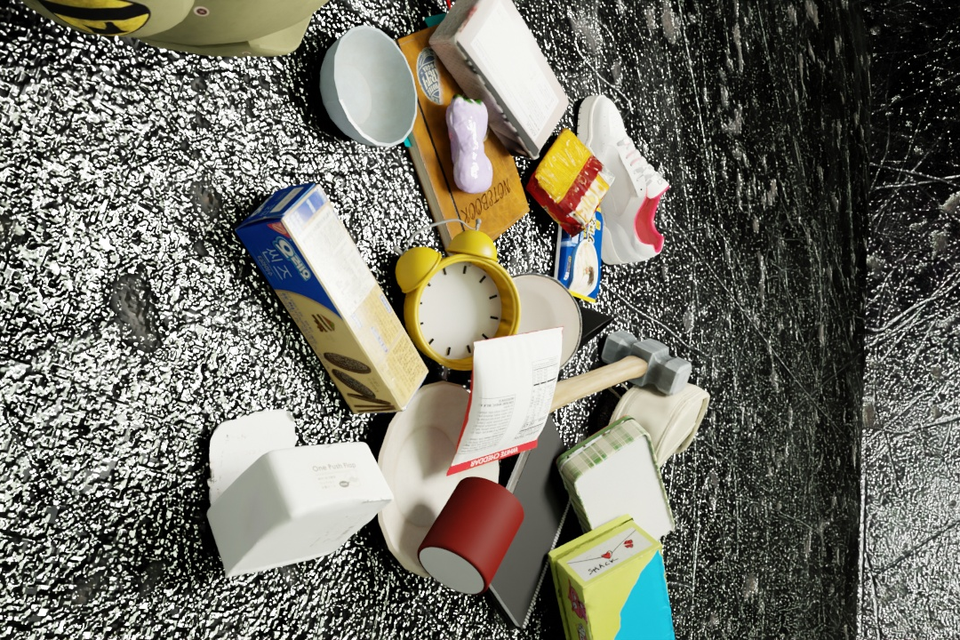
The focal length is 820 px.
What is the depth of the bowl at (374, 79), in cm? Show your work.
Opposite edges: (368, 26), (368, 145)
Real span ≈ 10.8 cm
Span in the image = 145 - 26 = 119 px
Depth = focal length * real span / span in the image = 820 * 10.8 / 119 = 74.4 cm
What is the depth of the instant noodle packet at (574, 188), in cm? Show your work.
Opposite edges: (543, 156), (596, 210)
Real span ≈ 9.6 cm
Span in the image = sqrt((596 - 543)^2 + (210 - 156)^2) = 76 px
Depth = focal length * real span / span in the image = 820 * 9.6 / 76 = 103.6 cm
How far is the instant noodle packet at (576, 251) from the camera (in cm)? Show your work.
Opposite edges: (597, 209), (590, 303)
Real span ≈ 12.3 cm
Span in the image = sqrt((597 - 590)^2 + (303 - 209)^2) = 94 px
Depth = focal length * real span / span in the image = 820 * 12.3 / 94 = 107.3 cm
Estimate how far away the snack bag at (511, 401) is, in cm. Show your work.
Opposite edges: (561, 329), (447, 473)
Real span ≈ 18.6 cm
Span in the image = sqrt((561 - 447)^2 + (473 - 329)^2) = 184 px
Depth = focal length * real span / span in the image = 820 * 18.6 / 184 = 82.9 cm
